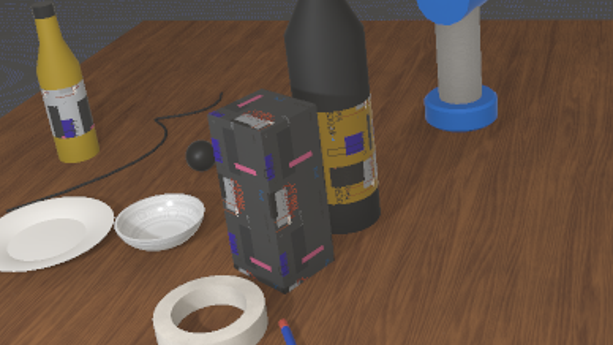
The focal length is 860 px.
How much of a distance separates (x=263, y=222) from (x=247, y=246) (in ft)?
0.173

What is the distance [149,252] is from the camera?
1.011m

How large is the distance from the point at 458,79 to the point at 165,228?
17.64 inches

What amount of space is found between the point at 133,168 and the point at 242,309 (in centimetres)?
39.4

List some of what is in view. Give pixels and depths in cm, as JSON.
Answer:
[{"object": "ball", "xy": [199, 155], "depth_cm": 115.2}, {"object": "bottle", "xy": [337, 94], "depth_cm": 91.5}]

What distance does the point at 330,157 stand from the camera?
951 mm

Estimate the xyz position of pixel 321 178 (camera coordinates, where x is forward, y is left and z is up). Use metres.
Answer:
(0.899, -0.016, -0.006)

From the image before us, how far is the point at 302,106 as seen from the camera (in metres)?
0.860

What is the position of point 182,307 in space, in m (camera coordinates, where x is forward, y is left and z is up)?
(0.886, 0.127, -0.138)

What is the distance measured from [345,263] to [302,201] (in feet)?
0.332

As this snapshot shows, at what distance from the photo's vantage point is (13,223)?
1.088 metres

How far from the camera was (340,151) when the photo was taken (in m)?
0.947

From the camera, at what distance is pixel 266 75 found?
1474 mm

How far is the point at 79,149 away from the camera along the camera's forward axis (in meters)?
1.242

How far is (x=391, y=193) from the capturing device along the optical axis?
106.6 cm
